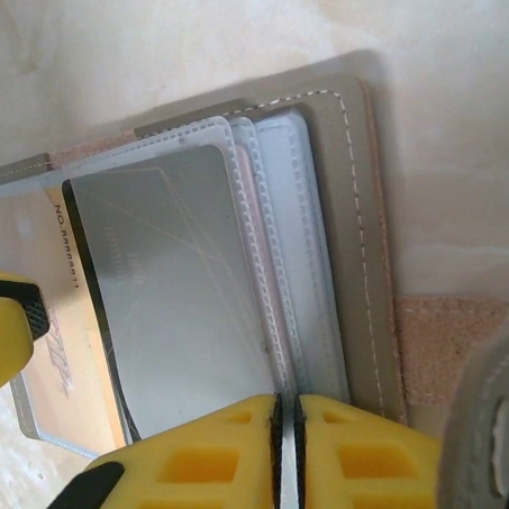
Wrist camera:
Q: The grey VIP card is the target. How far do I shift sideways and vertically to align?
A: left 3.1 centimetres, then up 3.3 centimetres
